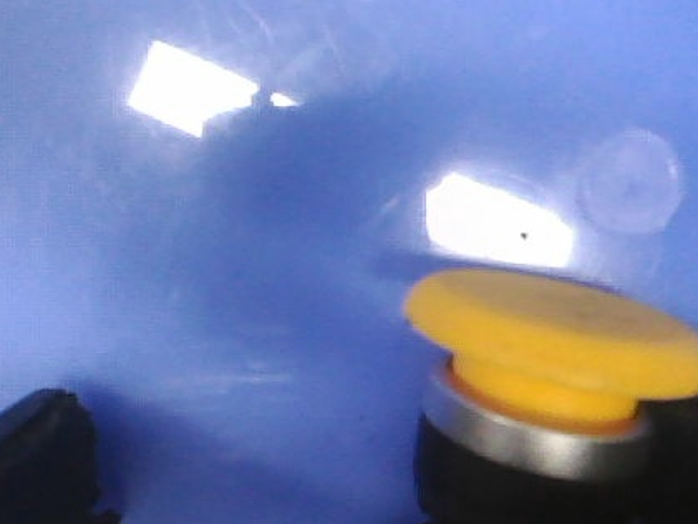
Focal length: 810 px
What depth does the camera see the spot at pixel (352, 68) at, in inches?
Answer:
4.6 in
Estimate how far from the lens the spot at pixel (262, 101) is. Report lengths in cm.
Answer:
11.8 cm
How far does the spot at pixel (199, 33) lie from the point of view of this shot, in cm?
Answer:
11.7 cm
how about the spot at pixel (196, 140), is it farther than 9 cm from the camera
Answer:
yes
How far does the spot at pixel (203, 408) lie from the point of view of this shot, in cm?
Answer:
12.2 cm
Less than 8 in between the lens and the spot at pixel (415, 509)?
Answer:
yes
